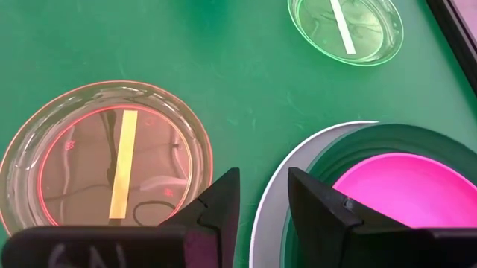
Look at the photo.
Query: The hot-pink plate at pixel <403, 185> is on the left or the right of the end effector?
Result: right
Query: gripper has to go left to reach the dark-green plate at pixel <387, 141>?
Result: no
Query: Is the dark-green plate at pixel <387, 141> still farther away than 7 inches along the line the tool tip is pointing?
Result: no
